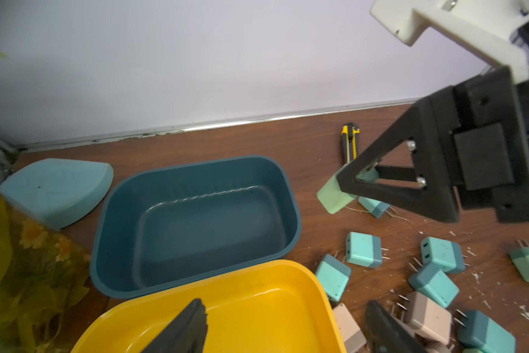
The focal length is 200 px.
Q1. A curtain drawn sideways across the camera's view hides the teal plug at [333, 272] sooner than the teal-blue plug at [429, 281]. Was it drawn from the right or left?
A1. left

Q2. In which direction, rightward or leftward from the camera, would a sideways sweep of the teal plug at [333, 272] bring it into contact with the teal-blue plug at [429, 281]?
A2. rightward

